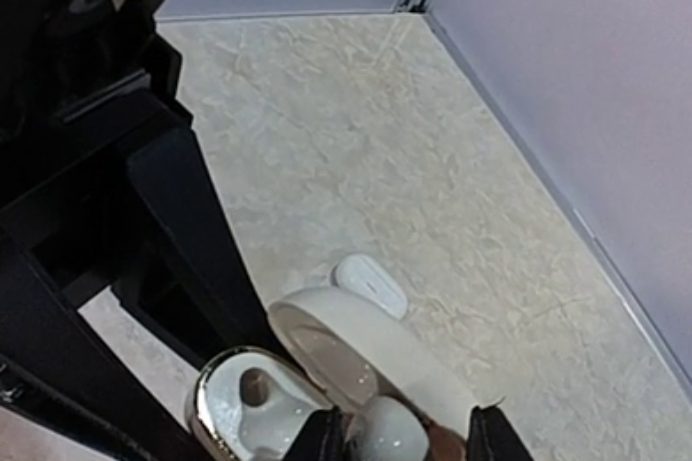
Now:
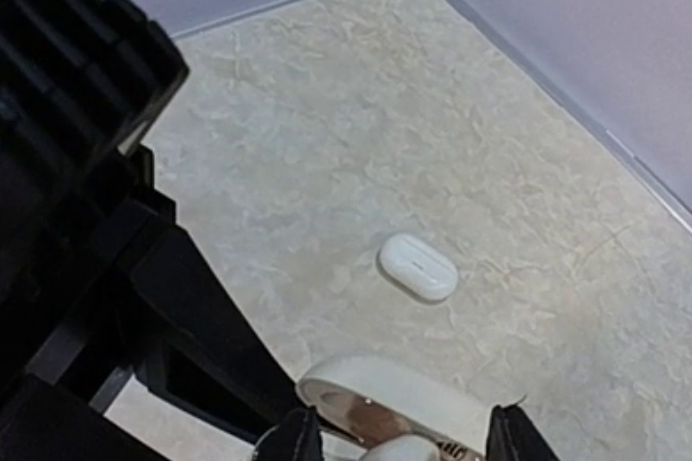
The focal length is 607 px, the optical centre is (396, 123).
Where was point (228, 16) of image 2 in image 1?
[237, 14]
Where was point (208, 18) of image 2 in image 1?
[220, 10]
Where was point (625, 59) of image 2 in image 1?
[606, 142]
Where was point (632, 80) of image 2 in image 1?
[608, 164]
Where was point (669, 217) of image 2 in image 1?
[617, 300]
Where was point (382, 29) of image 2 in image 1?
[381, 62]
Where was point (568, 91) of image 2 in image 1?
[544, 162]
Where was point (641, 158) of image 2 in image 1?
[600, 240]
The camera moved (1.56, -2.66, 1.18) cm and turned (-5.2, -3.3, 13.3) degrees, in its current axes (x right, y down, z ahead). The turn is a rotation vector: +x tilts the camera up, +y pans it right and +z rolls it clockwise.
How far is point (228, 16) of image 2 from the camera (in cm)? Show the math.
Same point in image 1: (237, 14)
Lens distortion: small
Without the rotation = (237, 14) rotated by (5.2, 3.3, -13.3) degrees = (244, -5)
Parallax in y = -5 - 16 = -21 px
Pixels from centre = -5 - 123 = -128 px
Depth = (focal length * move down - pixels from centre * move ahead) / parallax = (607 * (-2.66) - (-128) * 1.18) / (-21) = (-1614.62 - (-151.04)) / (-21) = -1463.58 / (-21) = 69.7 cm
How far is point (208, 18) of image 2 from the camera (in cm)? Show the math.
Same point in image 1: (220, 10)
Lens distortion: too large to triangulate
Depth by eye ~ 67.9 cm
